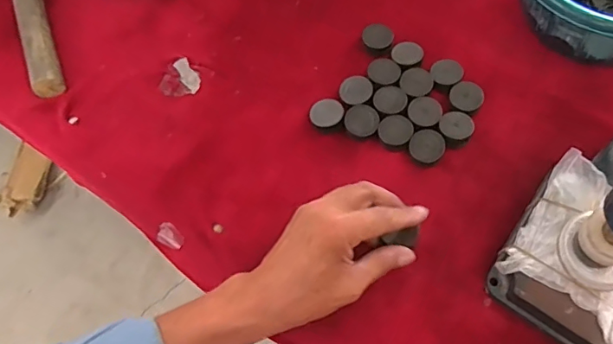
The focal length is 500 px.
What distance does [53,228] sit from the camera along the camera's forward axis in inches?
52.62

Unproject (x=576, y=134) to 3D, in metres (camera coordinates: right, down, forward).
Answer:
(0.260, -0.036, 0.447)

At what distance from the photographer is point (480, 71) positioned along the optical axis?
0.500m

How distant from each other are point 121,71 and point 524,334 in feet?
1.539

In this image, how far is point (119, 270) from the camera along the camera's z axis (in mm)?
1264

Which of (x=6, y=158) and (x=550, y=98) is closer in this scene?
(x=550, y=98)

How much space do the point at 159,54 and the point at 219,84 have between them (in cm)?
7.9

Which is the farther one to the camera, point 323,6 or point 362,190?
point 323,6

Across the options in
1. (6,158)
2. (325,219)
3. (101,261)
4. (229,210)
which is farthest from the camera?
(6,158)

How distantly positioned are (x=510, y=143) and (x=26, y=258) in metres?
1.229

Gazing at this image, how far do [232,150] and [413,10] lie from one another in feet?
0.845

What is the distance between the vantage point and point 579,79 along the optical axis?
0.468 metres

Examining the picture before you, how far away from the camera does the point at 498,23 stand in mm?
520

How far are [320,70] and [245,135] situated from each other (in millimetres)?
103

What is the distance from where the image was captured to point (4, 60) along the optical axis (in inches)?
22.69

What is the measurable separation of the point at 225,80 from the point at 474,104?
25.8cm

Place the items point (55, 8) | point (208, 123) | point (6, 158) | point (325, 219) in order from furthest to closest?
point (6, 158)
point (55, 8)
point (208, 123)
point (325, 219)

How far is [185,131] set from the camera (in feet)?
1.697

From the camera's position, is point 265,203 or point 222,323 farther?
point 265,203

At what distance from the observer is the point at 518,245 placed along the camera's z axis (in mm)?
383

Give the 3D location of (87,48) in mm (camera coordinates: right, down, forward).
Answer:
(-233, -134, 572)

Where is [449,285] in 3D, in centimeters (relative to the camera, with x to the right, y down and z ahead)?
(12.2, 9.6, 41.3)

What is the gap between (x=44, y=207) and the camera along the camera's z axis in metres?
1.354
